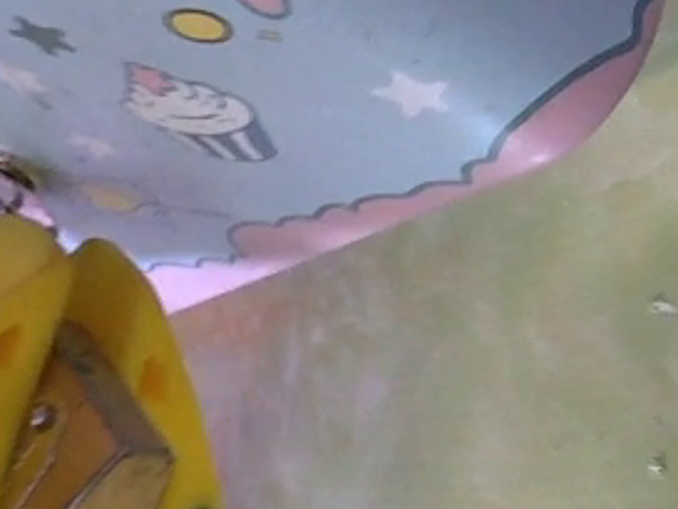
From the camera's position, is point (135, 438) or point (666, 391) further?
point (666, 391)

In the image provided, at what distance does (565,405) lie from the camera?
0.15m

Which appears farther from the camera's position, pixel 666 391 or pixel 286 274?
pixel 286 274

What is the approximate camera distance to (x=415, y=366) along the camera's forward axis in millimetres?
192

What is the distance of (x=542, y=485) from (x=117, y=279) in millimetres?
79

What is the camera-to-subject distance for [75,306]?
121 mm

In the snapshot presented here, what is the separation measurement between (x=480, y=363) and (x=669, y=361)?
0.141 feet

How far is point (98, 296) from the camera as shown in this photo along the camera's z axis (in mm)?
121

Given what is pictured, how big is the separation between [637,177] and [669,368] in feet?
0.09

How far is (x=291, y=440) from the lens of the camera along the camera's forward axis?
23.9 centimetres

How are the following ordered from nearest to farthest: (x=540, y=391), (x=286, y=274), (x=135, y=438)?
(x=135, y=438) → (x=540, y=391) → (x=286, y=274)

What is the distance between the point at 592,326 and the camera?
0.15 metres

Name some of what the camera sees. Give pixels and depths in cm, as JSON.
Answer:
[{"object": "brass padlock", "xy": [73, 492], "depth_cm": 9.9}]

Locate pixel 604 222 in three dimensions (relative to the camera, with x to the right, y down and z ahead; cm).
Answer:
(4.0, -0.5, 15.0)

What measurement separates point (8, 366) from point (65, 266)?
1.3cm

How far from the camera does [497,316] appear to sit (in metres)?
0.17

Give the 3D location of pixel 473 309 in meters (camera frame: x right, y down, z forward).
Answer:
(0.024, 0.010, 0.178)

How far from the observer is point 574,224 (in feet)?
0.51
